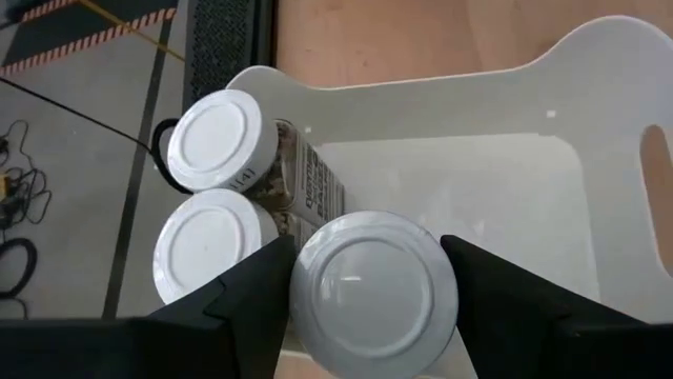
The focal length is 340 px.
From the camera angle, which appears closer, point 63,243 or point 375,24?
point 375,24

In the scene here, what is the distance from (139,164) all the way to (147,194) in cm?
18.1

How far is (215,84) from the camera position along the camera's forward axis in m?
0.718

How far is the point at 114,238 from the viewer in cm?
143.7

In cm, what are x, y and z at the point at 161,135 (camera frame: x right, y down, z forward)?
(-59.4, -19.2, 113.1)

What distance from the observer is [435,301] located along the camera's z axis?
0.080m

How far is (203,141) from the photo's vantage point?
130 mm

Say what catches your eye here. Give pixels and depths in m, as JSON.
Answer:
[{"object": "white-capped jar", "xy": [370, 290], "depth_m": 0.082}]

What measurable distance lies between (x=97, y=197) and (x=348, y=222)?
185.1 centimetres

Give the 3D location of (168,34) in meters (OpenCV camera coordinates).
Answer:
(-0.928, -0.862, 1.837)

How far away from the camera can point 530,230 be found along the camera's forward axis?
18.4 cm

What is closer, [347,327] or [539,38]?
[347,327]

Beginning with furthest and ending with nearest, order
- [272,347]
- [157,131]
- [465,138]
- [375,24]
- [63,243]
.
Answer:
[63,243] > [157,131] > [375,24] > [465,138] > [272,347]

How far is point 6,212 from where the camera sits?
173.4 centimetres

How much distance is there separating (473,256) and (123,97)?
2.109m

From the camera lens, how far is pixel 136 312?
1.271 meters

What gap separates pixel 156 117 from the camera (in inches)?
63.78

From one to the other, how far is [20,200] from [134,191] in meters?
0.768
